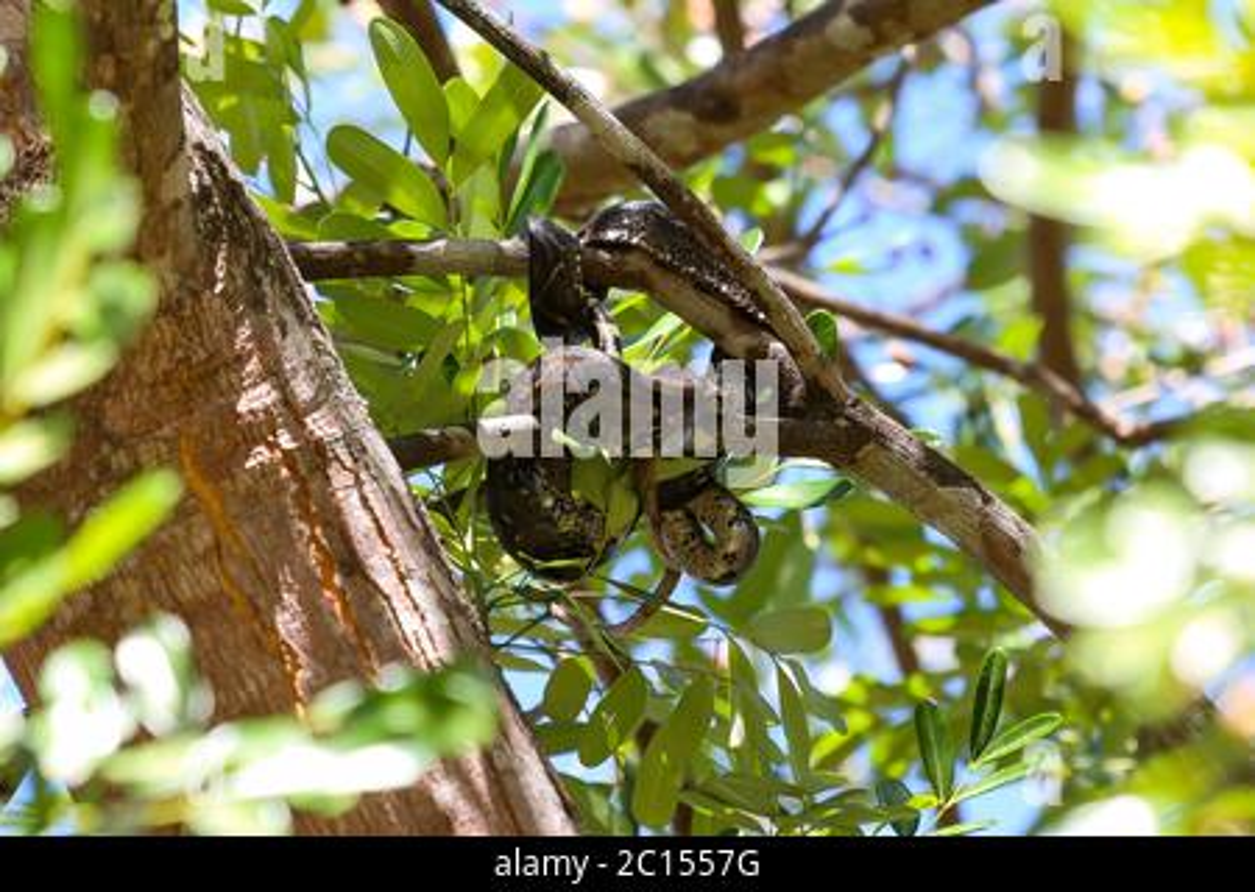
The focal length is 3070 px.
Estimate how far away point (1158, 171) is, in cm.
130.0
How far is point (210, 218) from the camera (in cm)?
186.3
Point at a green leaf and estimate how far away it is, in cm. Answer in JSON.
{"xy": [673, 754], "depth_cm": 213.4}
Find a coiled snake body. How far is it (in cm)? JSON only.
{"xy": [548, 480], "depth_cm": 203.6}
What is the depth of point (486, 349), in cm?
217.5
